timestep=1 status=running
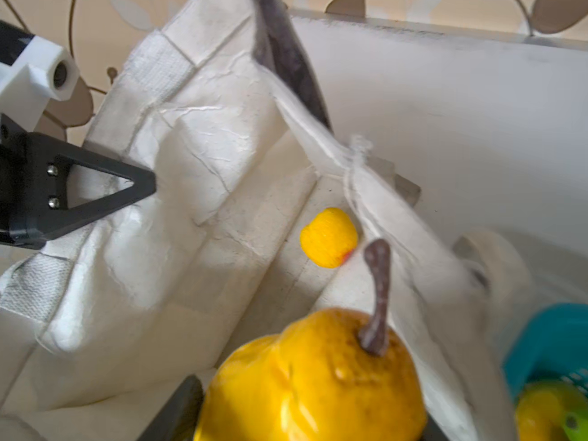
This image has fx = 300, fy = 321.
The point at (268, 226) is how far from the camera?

38.3 cm

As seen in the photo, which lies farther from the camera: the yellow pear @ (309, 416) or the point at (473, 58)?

the point at (473, 58)

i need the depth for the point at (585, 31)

40.5 cm

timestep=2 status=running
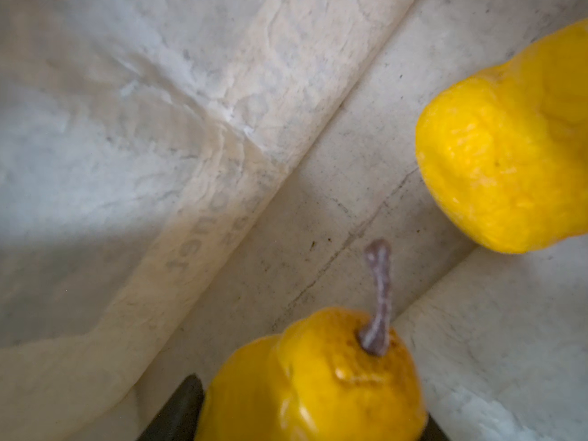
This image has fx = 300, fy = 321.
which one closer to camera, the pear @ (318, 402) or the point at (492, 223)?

the pear @ (318, 402)

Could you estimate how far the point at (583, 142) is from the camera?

7.3 cm

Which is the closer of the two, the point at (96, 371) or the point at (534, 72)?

the point at (534, 72)

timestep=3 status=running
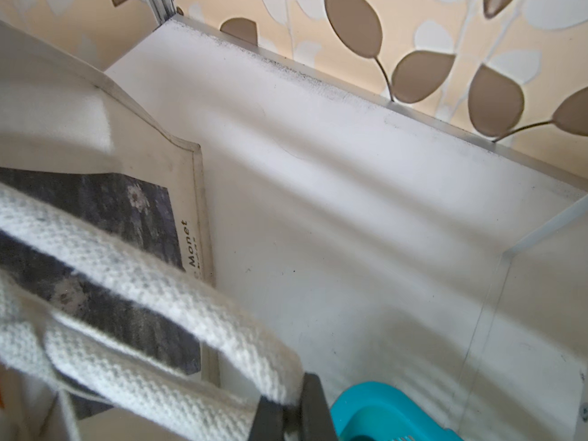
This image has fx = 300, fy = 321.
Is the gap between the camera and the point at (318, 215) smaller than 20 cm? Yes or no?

no

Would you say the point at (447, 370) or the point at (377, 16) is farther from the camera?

the point at (377, 16)

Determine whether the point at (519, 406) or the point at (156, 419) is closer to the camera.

the point at (156, 419)

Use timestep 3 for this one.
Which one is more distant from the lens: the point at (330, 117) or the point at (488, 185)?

the point at (330, 117)

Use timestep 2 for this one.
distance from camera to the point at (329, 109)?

13.4 cm

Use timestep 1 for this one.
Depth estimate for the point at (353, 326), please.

7.1 cm

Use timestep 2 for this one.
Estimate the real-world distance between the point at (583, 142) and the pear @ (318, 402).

8.4 cm

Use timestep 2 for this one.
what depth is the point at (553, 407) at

10.9 cm

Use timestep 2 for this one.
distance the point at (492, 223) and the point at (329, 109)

7.7 cm

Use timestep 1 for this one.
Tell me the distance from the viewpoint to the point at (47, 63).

22.2 cm

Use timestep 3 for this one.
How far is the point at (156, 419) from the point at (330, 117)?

43.9 cm

